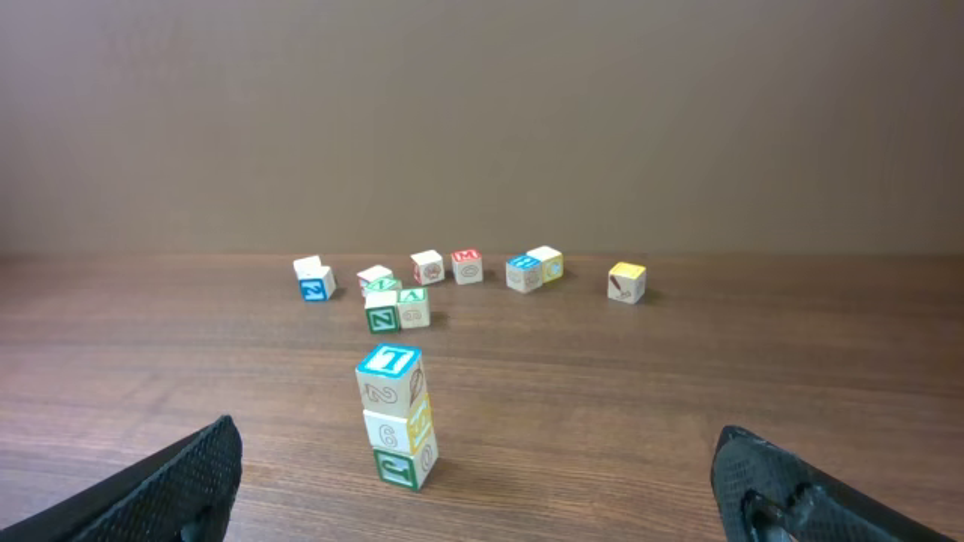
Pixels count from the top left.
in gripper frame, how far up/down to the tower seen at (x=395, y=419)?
down by 0.129 m
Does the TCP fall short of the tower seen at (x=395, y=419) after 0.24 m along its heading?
no
